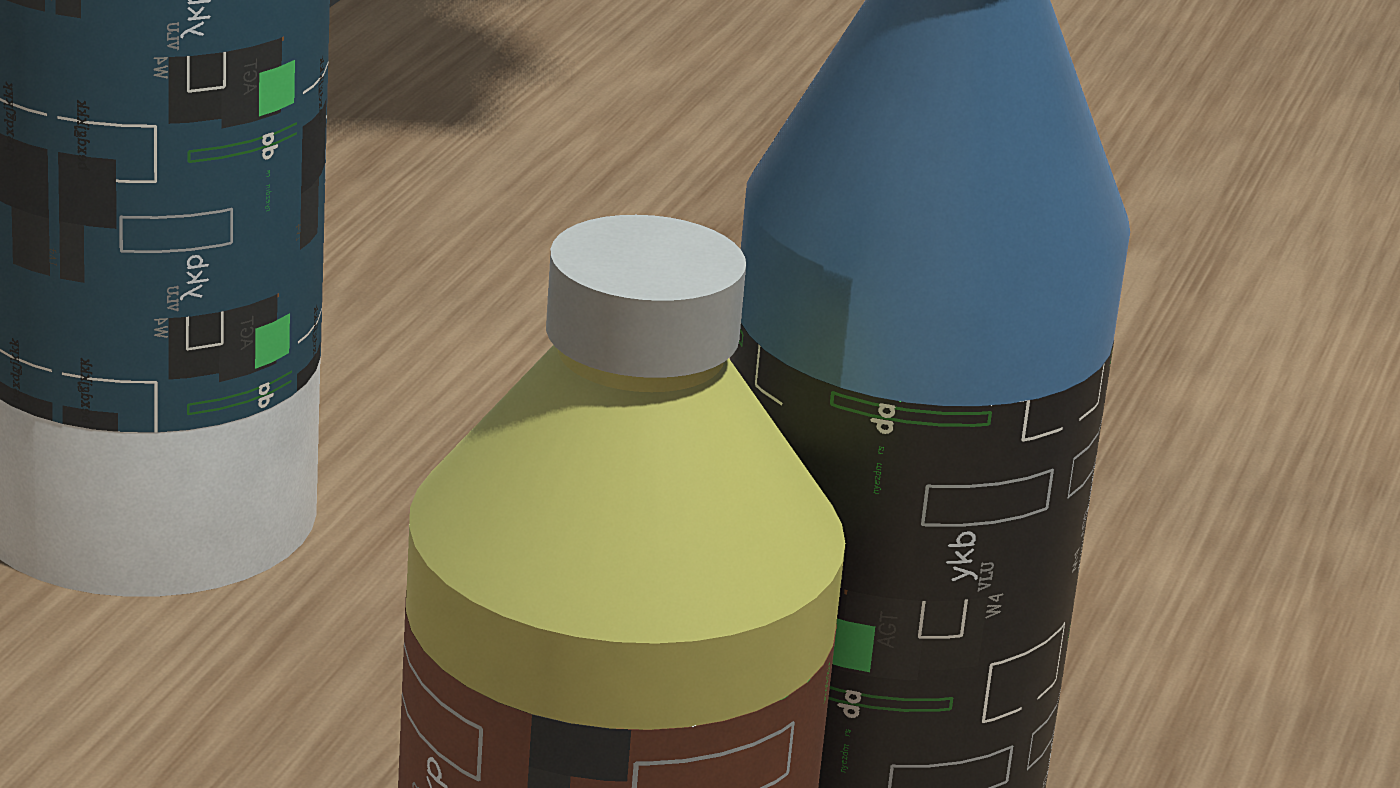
From this vantage point, how far off is the bottle located at (623, 549)?
Roughly 492 mm
What's the range from the camera to the surface at (561, 589)?
Roughly 493 mm
Tell me the distance from the camera to the surface at (660, 189).
Roughly 900 mm
